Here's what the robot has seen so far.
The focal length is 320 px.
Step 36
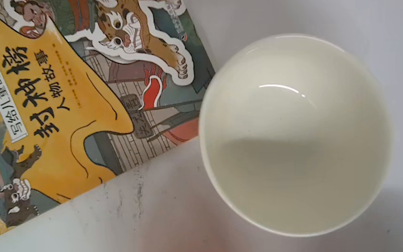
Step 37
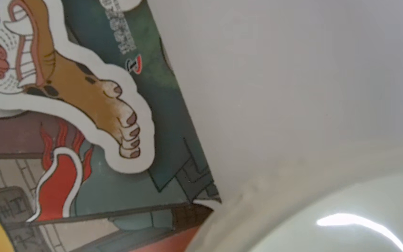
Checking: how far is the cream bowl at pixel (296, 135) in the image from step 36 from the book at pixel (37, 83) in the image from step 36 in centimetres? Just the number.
21.0
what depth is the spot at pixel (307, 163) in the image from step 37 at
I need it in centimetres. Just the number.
12.7
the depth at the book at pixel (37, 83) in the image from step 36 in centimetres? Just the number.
24.2
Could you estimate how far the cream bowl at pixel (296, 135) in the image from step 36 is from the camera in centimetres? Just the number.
26.4
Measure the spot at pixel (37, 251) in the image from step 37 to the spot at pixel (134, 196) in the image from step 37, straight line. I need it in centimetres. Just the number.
4.0
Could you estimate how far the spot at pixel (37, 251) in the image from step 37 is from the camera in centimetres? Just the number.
11.3
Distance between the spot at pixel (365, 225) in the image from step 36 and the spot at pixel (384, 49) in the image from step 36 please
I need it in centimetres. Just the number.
13.0
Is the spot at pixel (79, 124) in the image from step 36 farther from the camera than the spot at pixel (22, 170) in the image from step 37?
Yes.
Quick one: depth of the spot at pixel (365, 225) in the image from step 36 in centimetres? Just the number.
26.4
